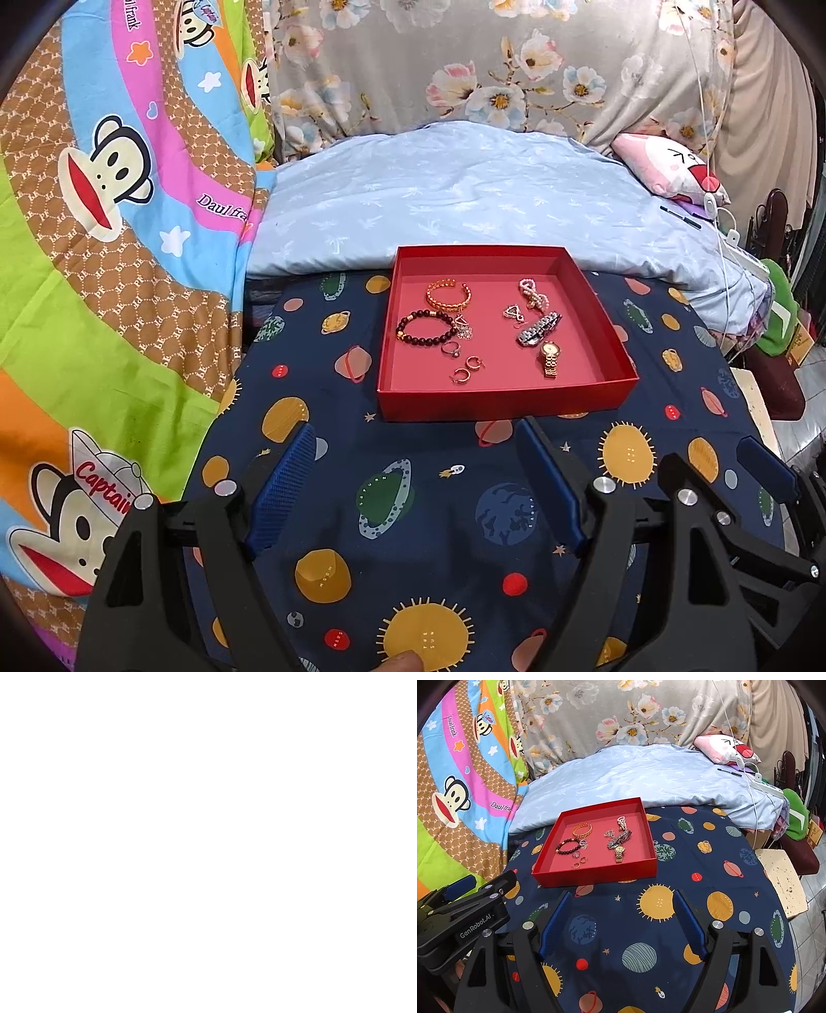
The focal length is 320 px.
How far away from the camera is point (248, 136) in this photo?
1.954 feet

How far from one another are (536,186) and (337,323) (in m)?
0.564

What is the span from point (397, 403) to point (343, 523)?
112mm

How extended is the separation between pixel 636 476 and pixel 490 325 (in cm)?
23.5

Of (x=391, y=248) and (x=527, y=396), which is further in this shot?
(x=391, y=248)

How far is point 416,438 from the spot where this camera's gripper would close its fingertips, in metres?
0.155

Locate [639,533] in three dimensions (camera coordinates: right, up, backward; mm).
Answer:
(61, -54, -57)

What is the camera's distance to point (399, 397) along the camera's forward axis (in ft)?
0.841

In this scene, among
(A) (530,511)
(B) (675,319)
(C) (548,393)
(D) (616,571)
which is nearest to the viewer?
(D) (616,571)

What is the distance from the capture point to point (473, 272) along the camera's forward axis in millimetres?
442

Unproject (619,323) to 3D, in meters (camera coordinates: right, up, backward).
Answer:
(0.276, 0.017, -0.359)

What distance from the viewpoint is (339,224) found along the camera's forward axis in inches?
20.06

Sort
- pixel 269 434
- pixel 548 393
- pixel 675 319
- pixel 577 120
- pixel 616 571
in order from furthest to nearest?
pixel 577 120 > pixel 675 319 > pixel 269 434 > pixel 548 393 > pixel 616 571

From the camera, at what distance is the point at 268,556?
0.638 ft

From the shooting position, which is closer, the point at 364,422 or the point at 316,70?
the point at 364,422

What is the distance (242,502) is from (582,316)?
39.8 cm

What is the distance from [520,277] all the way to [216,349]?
43.4 cm

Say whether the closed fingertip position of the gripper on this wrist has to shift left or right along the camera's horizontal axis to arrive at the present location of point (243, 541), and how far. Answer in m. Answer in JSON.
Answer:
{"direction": "left", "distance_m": 0.041}

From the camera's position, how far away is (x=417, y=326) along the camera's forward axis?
0.375m

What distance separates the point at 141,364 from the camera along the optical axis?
28.0cm

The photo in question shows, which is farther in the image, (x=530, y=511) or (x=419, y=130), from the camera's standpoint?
(x=419, y=130)

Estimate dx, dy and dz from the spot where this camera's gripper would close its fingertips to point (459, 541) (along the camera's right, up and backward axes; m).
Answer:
(0.036, -0.123, -0.076)

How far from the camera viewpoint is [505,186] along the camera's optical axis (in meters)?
0.627

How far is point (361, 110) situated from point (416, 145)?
10.36 inches

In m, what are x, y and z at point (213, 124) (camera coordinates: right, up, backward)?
(-0.456, 0.482, -0.495)

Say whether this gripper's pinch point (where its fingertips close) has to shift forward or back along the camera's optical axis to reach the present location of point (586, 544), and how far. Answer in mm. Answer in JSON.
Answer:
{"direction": "back", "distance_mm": 74}

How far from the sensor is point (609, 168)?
81.7cm
